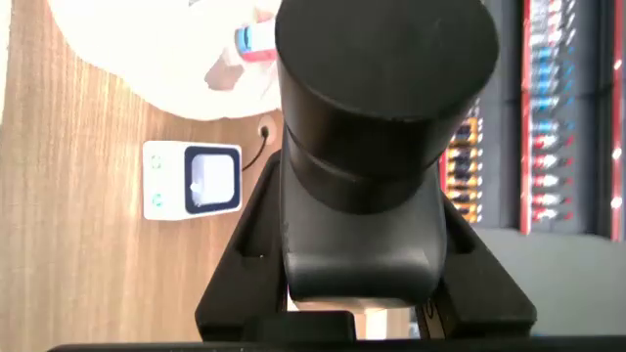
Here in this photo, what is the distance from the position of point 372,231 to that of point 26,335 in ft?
1.312

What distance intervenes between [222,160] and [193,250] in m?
0.158

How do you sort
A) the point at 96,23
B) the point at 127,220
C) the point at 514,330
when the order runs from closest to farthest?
the point at 514,330 → the point at 96,23 → the point at 127,220

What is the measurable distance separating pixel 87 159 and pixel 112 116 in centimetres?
5.7

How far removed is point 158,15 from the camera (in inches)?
12.38

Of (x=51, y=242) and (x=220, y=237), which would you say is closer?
(x=51, y=242)

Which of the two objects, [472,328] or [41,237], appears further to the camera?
[41,237]

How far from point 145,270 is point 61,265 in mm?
102

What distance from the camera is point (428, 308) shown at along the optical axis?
85 millimetres

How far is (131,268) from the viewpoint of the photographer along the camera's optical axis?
400 mm

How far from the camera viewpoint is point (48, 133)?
313 millimetres

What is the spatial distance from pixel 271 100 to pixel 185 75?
19.1 cm

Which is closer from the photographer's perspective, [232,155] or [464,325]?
[464,325]

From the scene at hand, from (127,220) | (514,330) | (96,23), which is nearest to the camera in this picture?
(514,330)

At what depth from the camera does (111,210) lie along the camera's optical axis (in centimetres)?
37.3

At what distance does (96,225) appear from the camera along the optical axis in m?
0.359

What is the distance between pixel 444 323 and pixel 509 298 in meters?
0.016

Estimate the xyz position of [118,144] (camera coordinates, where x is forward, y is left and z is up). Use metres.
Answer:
(0.377, 0.230, 0.036)

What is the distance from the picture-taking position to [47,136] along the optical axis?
1.025ft

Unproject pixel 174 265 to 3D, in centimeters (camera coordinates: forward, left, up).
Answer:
(45.9, 19.9, -13.1)

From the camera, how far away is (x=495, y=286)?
76 mm

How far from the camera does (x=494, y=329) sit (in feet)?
0.229

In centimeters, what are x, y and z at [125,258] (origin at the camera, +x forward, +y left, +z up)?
(39.3, 23.2, -10.4)
